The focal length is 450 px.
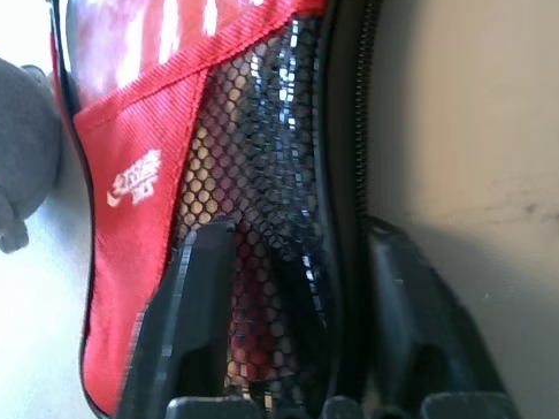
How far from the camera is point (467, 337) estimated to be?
8.4 cm

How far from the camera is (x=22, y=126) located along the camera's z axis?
196mm

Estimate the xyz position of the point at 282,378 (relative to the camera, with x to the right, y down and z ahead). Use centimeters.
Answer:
(0.1, 4.2, 11.4)

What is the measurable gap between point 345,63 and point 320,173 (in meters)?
0.03

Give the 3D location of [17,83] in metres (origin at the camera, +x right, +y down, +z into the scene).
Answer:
(-0.119, -0.058, 0.199)

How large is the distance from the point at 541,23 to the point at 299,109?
6.1 centimetres

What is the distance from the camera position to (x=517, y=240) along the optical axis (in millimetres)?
105

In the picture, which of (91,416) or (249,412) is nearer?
(249,412)

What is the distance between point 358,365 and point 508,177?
0.185ft

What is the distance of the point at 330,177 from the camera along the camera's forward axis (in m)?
0.11

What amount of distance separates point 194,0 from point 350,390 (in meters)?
0.14

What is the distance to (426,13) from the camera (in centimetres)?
12.6

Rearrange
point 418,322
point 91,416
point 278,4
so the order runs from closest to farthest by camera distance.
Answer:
point 418,322
point 278,4
point 91,416

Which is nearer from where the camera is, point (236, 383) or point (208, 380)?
point (208, 380)

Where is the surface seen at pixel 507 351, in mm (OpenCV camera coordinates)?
(50, 31, 102)

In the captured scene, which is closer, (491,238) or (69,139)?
(491,238)

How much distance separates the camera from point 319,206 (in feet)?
0.37

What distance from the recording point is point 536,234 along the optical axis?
0.10 metres

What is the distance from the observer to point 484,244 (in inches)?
4.28

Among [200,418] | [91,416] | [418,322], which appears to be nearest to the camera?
[200,418]

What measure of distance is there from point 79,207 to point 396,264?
0.547ft

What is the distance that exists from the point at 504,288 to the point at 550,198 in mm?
22

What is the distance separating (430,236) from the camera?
11.6cm
